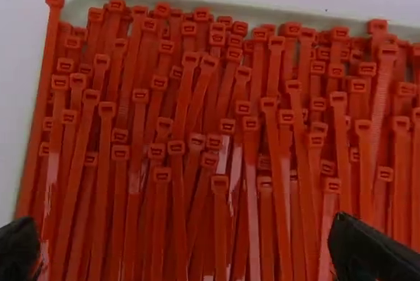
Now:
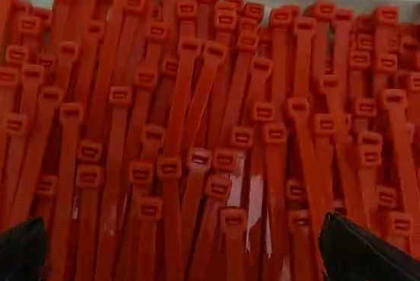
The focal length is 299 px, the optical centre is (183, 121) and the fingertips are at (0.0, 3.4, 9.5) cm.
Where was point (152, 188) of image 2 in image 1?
[164, 161]
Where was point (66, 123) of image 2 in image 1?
[103, 116]
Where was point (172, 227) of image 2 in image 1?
[178, 188]
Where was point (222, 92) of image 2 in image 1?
[214, 91]
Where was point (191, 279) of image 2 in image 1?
[191, 221]
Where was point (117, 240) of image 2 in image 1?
[140, 196]
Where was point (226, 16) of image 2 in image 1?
[217, 36]
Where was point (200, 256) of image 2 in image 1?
[197, 207]
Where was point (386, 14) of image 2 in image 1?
[339, 33]
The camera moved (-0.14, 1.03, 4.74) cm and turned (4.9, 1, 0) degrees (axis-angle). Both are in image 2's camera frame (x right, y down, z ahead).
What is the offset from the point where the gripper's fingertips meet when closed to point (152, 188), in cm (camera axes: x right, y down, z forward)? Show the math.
In image 1: (164, 161)
Lens distortion: small
With the camera's turn undone = (164, 161) rotated by (-4.9, -1, 0) degrees = (158, 187)
Shift in x = 158 − 152 = 6 px, too small to triangulate
Estimated depth ≈ 11.1 cm
Right of the camera = (x − centre x) × depth / focal length = (152 − 183) × 11.1 / 299 = -1.2 cm
Down from the camera = (y − centre y) × depth / focal length = (188 − 121) × 11.1 / 299 = 2.5 cm
Offset = (right, down, depth) − fingertips = (-1.2, 2.5, 11.1) − (0.0, 3.4, 9.5) = (-1.2, -0.9, 1.6) cm
Between the fingers? no
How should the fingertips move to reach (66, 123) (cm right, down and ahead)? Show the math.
In image 1: (103, 116)
Lens distortion: small
With the camera's turn undone = (103, 116) rotated by (-4.9, -1, 0) degrees = (97, 142)
Shift in x = 97 − 66 = 31 px
Pixels from centre = 97 − 183 = -86 px
Depth = (focal length × move right − pixels from centre × move ahead) / shift = (299 × (-0.14) − (-86) × 4.74) / 31 = (-41.86 − (-407.64)) / 31 = 365.78 / 31 = 11.8 cm
Right of the camera = (x − centre x) × depth / focal length = (66 − 183) × 11.8 / 299 = -4.6 cm
Down from the camera = (y − centre y) × depth / focal length = (123 − 121) × 11.8 / 299 = 0.1 cm
Offset = (right, down, depth) − fingertips = (-4.6, 0.1, 11.8) − (0.0, 3.4, 9.5) = (-4.6, -3.3, 2.3) cm
Between the fingers? no
